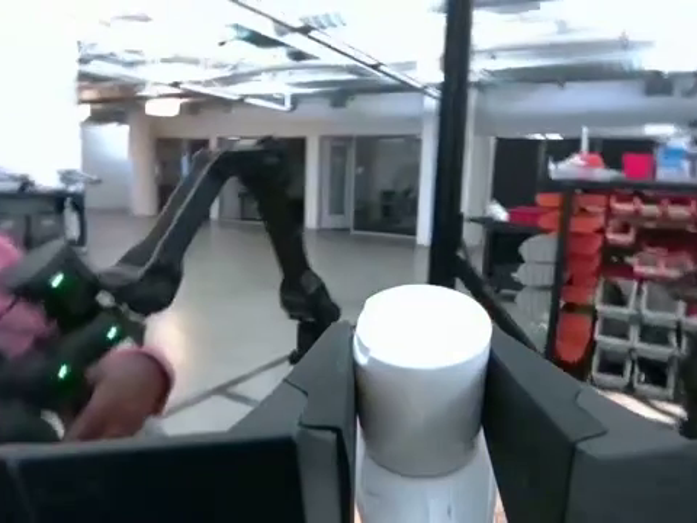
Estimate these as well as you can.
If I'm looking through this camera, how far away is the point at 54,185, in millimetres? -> 5011 millimetres
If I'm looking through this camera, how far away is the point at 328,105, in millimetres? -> 5778 millimetres
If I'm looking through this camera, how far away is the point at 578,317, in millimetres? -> 2593 millimetres
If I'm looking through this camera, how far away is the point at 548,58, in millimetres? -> 4806 millimetres
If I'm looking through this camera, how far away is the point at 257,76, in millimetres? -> 5744 millimetres
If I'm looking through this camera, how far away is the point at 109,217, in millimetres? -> 5636 millimetres
